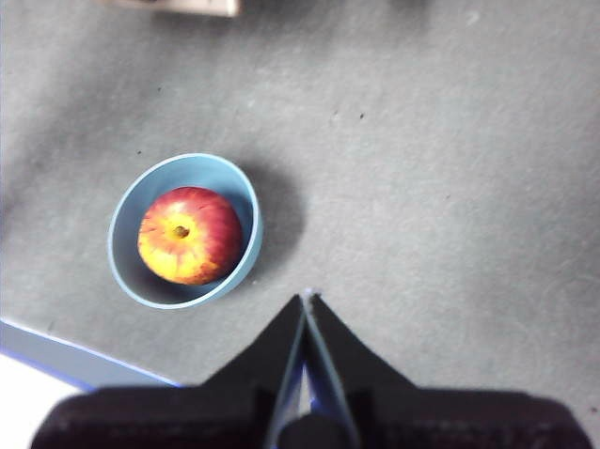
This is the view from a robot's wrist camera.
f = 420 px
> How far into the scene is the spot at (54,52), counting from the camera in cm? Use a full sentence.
The spot at (54,52) appears at a camera distance of 51.1 cm.
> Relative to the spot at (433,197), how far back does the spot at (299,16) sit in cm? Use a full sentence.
Compared with the spot at (433,197), the spot at (299,16) is farther from the lens by 9.6 cm.
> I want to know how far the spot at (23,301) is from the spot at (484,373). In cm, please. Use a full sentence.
Measured point to point, the spot at (23,301) and the spot at (484,373) are 40.4 cm apart.
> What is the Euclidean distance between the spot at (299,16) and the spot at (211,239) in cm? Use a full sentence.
Between the spot at (299,16) and the spot at (211,239), the distance is 26.1 cm.
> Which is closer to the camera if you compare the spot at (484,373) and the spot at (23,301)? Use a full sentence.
The nearer to the camera, of the spot at (484,373) and the spot at (23,301), is the spot at (484,373).
